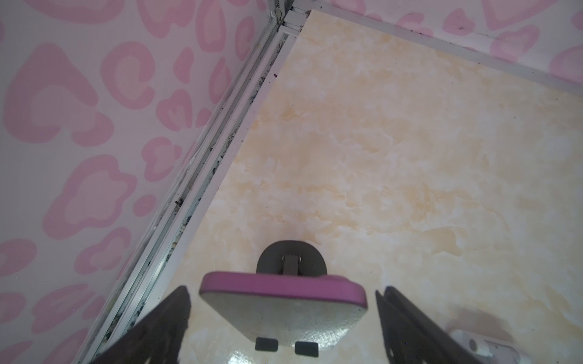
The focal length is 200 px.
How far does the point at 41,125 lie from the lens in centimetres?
16.0

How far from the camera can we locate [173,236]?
0.288 m

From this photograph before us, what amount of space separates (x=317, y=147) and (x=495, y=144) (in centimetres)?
21.0

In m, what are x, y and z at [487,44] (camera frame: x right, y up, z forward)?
(0.273, 0.172, 0.272)

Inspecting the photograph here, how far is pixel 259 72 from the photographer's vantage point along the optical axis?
0.313 meters

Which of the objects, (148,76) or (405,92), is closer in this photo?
(148,76)

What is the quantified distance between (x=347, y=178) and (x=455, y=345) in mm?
199

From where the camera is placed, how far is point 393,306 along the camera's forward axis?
0.084 m

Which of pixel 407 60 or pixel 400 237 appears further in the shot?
pixel 407 60

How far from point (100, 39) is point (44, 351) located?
0.335 m

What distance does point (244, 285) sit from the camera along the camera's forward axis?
0.081 m

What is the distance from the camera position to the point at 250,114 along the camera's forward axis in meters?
0.294

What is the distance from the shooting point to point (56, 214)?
195mm

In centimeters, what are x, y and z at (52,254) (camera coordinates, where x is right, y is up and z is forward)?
(-23.5, -6.9, 20.7)

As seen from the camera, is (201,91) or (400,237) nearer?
(400,237)

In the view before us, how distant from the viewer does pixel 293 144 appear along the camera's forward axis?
26.8 cm

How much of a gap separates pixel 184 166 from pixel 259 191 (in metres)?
0.145

